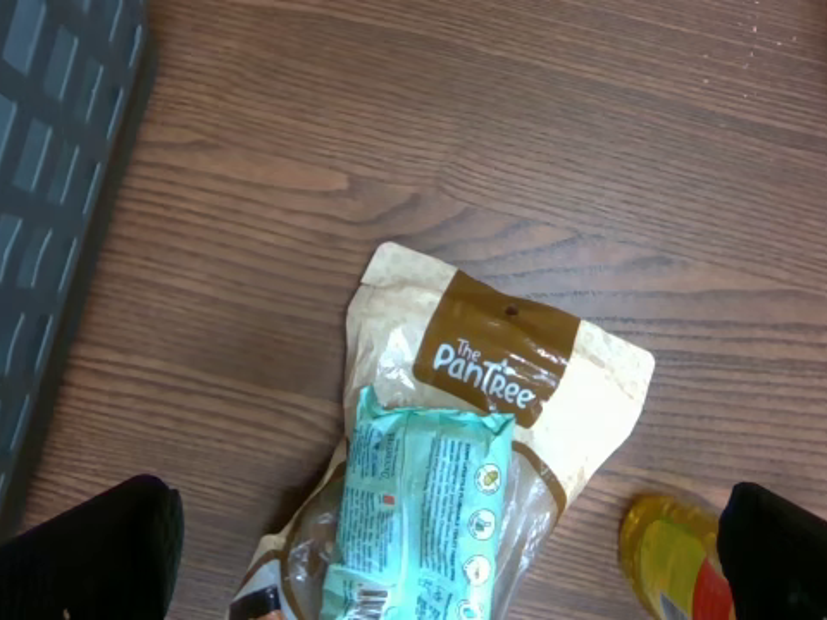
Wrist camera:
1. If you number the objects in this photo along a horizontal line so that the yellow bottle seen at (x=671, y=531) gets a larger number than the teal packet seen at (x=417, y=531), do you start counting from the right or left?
left
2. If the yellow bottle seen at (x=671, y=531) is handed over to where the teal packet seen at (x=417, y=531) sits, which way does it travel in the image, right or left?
left
